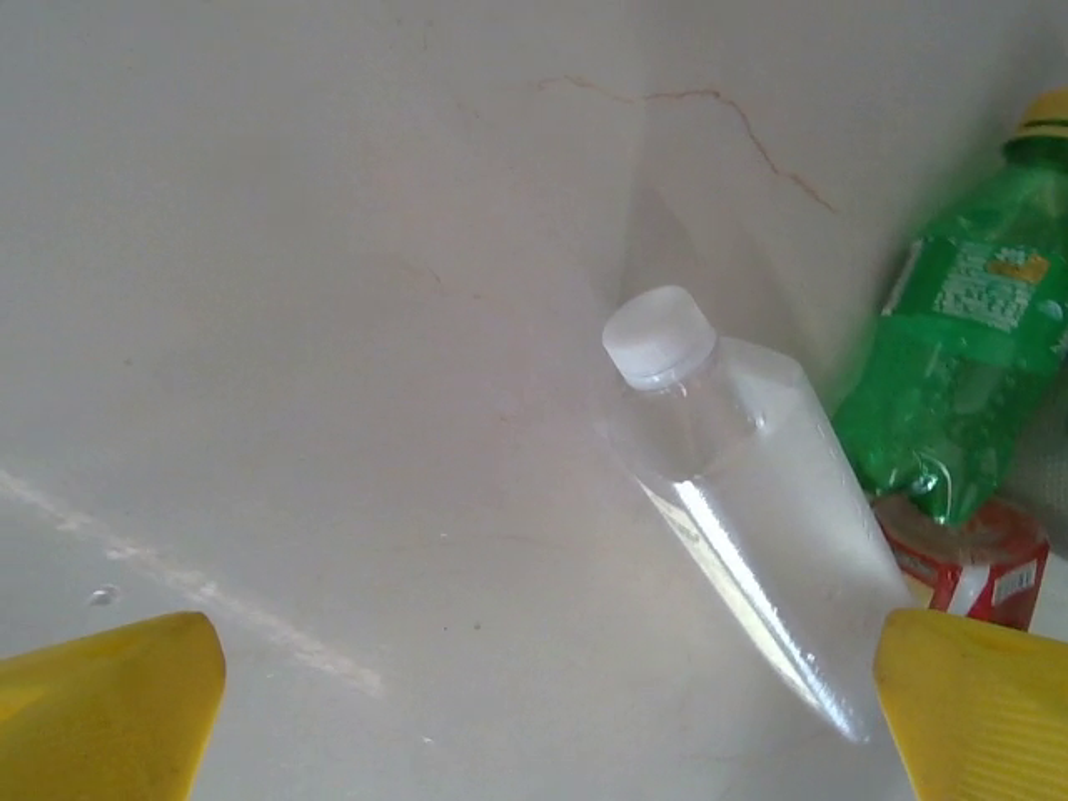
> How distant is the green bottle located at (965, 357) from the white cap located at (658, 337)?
around 0.125 metres
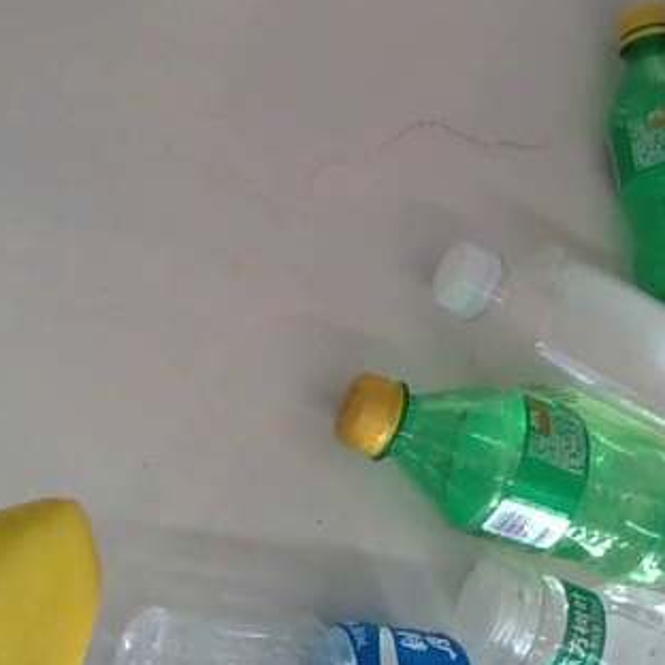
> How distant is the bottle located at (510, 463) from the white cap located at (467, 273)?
around 0.079 metres
